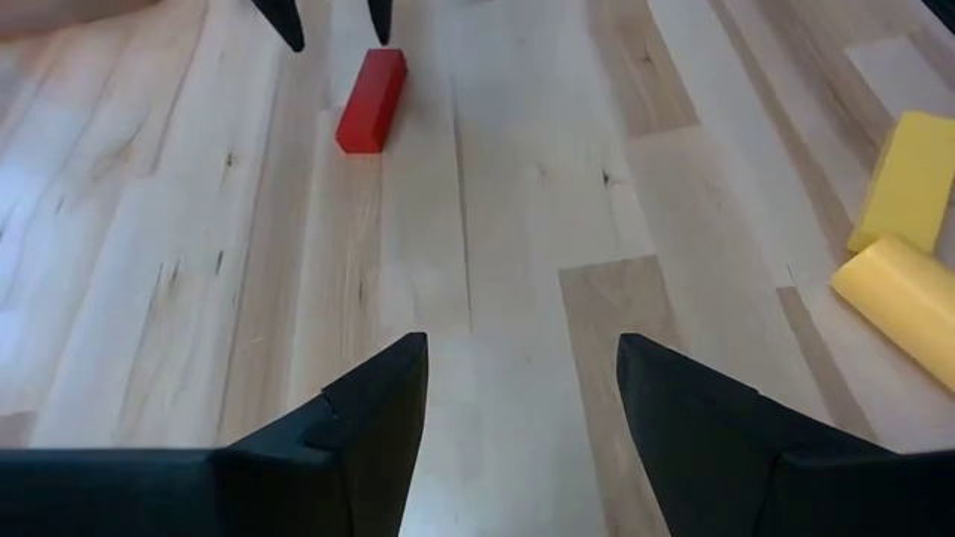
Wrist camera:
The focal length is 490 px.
The distance from the fingertips to the red block at <376, 91> is 23.1 centimetres.
From the lens, the yellow block at <910, 187> is about 20.2 centimetres away.
The horizontal offset in the image from the tool tip to the yellow block at <910, 187> is 17.0 centimetres right.
